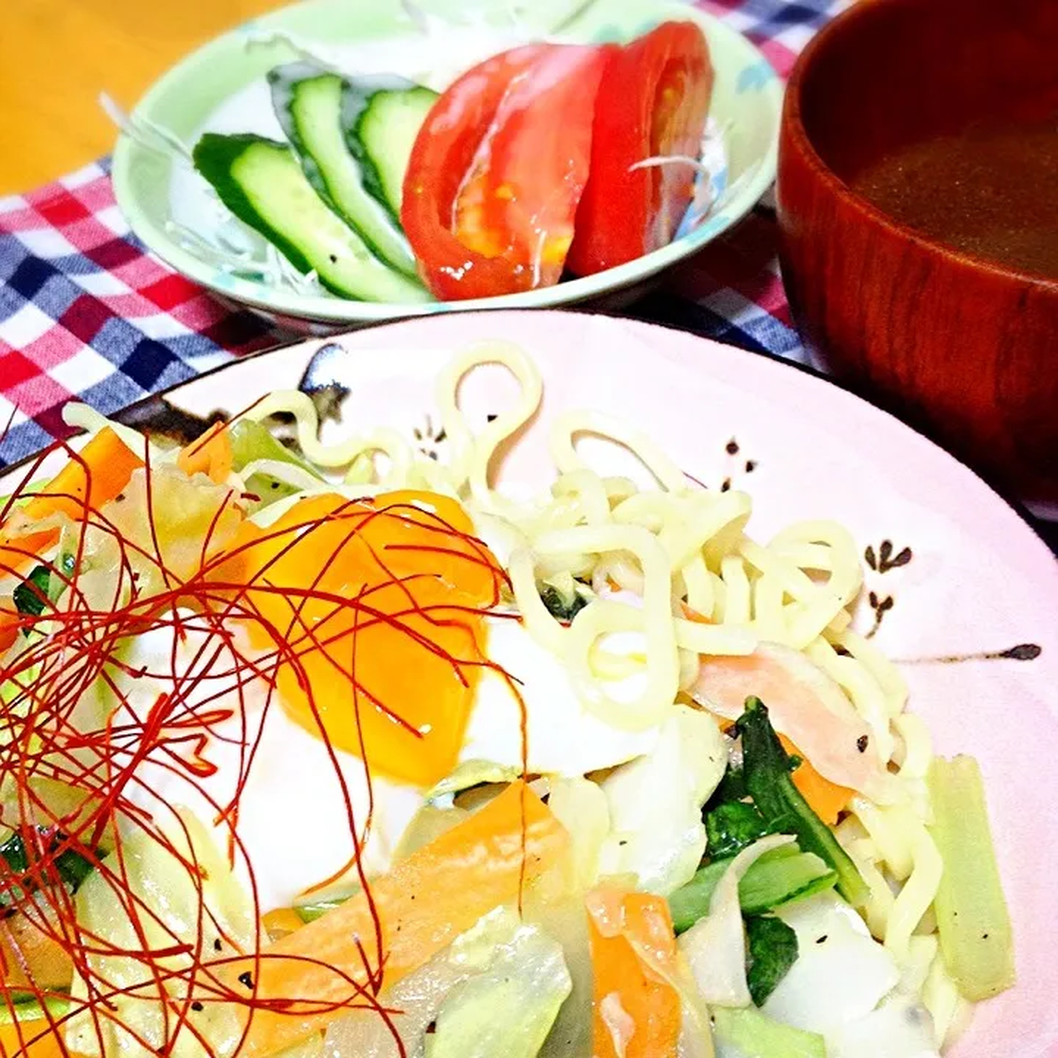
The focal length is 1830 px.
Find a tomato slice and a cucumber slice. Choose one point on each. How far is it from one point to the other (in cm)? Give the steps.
Tomato slice: at (504, 171), depth: about 39.0 cm
Cucumber slice: at (297, 218), depth: about 39.9 cm
Gap across the image: about 4.6 cm
Depth gap = 39.9 - 39.0 = 0.9 cm
Total distance = sqrt(gap across the image^2 + depth gap^2) = sqrt(4.6^2 + 0.9^2) = 4.7 cm
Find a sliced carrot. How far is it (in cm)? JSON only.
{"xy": [403, 919], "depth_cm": 25.6}
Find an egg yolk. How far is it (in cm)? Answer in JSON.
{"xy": [369, 623], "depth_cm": 27.1}
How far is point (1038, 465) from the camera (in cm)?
29.3
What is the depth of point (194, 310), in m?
0.42
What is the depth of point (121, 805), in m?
0.26
